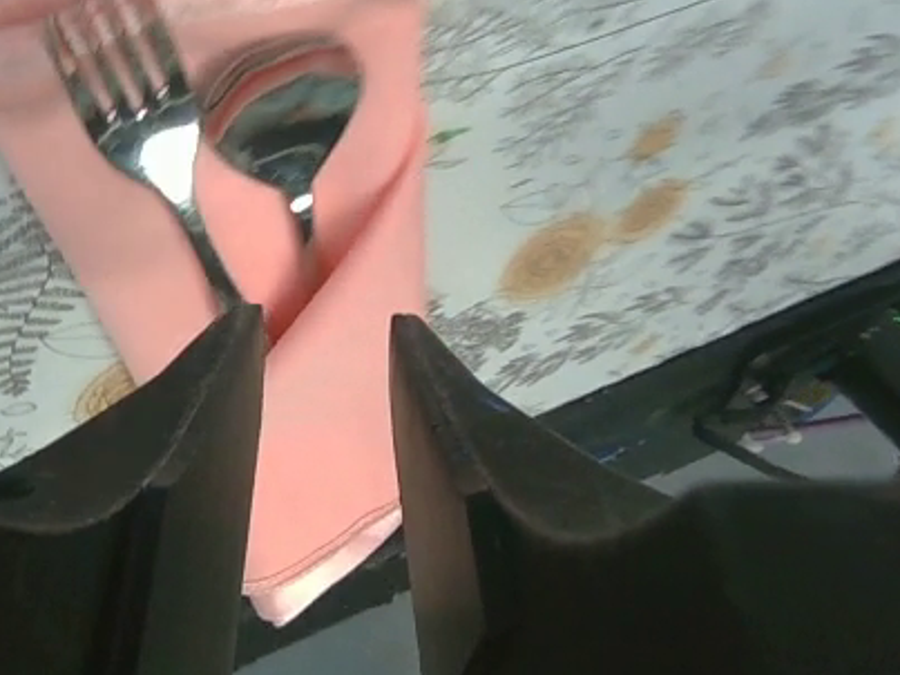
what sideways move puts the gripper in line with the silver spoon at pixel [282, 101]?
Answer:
left by 0.009 m
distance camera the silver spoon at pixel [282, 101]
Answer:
approx. 0.189 m
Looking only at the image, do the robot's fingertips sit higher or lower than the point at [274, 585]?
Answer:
higher
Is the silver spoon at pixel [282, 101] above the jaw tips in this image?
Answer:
yes
